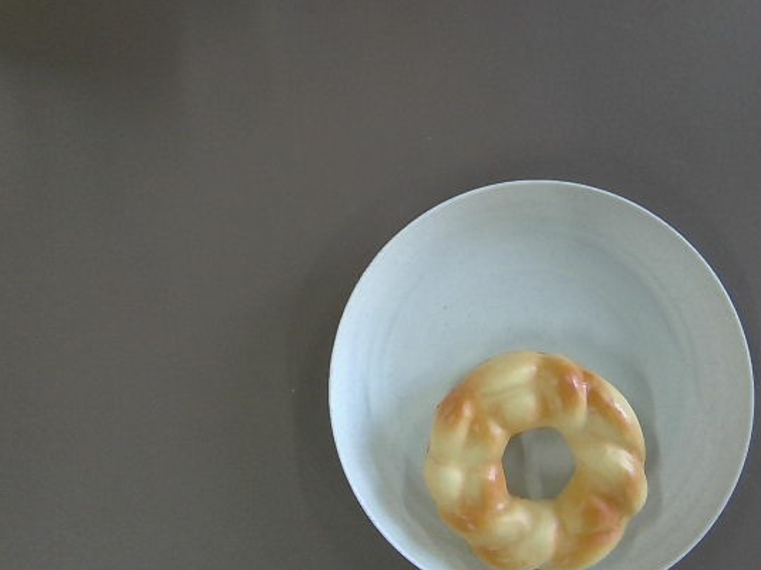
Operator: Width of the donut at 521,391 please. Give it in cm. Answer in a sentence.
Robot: The span of the donut at 521,391 from edge to edge is 10.0 cm.
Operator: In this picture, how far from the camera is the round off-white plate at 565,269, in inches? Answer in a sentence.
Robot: In camera coordinates, the round off-white plate at 565,269 has a depth of 13.4 in.
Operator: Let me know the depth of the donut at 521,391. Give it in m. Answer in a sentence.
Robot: In this image, the depth of the donut at 521,391 is roughly 0.312 m.
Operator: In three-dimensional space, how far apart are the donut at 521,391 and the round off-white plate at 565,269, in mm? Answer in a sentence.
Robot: The donut at 521,391 and the round off-white plate at 565,269 sit about 70 mm from each other.
